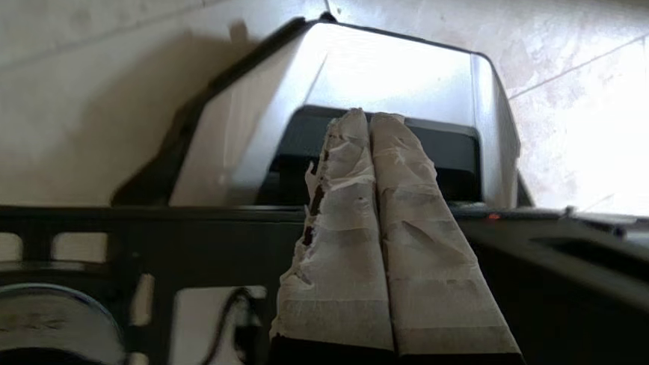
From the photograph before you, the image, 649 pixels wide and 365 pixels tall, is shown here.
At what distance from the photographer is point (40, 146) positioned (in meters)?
0.644

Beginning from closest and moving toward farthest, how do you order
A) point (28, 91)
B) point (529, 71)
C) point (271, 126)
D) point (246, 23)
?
point (271, 126) → point (28, 91) → point (246, 23) → point (529, 71)

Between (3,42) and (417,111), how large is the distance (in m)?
0.517

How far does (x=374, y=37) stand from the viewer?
1.727ft

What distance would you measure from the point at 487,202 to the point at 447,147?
102mm

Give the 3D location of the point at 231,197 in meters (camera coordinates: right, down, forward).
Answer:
(-0.098, 0.016, 0.517)

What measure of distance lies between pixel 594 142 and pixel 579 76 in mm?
159

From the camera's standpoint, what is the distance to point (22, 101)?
622mm

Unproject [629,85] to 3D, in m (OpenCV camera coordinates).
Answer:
(0.670, -0.213, 1.054)

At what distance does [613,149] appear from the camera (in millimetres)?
1082

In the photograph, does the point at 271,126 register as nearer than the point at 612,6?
Yes

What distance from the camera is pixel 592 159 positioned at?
1060mm

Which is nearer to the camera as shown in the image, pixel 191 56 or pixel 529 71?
pixel 191 56

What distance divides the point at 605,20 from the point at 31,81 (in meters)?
1.035

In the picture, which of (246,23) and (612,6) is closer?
(246,23)

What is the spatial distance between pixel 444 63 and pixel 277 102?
20.8 centimetres

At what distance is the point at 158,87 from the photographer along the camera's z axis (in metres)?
0.683

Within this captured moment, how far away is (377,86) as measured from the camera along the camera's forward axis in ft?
1.773

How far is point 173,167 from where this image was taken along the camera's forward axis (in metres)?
0.503

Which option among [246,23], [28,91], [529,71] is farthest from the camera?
[529,71]

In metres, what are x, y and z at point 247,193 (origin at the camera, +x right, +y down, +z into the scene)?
(-0.082, 0.011, 0.522)

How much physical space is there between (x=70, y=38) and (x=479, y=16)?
2.169ft

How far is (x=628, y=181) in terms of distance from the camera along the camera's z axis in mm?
1127
